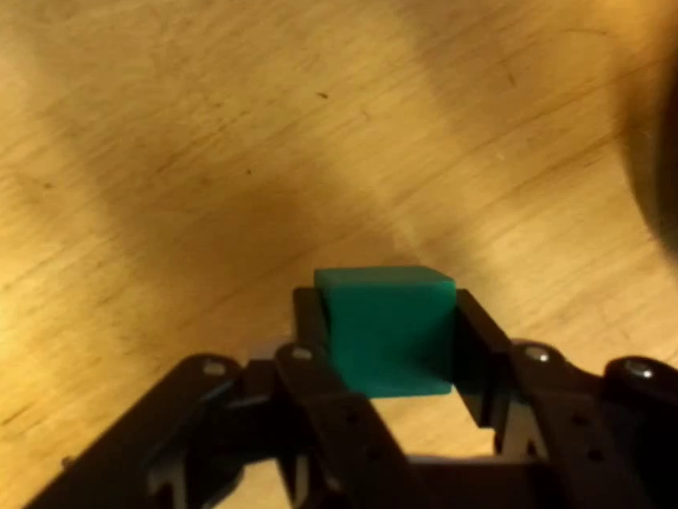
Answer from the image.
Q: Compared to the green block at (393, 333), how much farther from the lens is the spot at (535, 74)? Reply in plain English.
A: The spot at (535, 74) is more remote from the camera than the green block at (393, 333) by 5.1 centimeters.
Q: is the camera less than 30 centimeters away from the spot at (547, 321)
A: yes
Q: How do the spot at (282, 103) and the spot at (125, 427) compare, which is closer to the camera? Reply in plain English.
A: From the camera's viewpoint, the closer of the spot at (282, 103) and the spot at (125, 427) is the spot at (125, 427).
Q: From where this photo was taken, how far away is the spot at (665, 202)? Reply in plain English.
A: Measured from the camera, the spot at (665, 202) is 22.8 centimeters away.
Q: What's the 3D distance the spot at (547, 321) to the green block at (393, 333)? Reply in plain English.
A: The distance of the spot at (547, 321) from the green block at (393, 333) is about 9.5 centimeters.
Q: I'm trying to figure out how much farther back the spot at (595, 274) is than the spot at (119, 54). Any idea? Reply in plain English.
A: Relative to the camera, the spot at (595, 274) is deeper than the spot at (119, 54) by 5.5 centimeters.
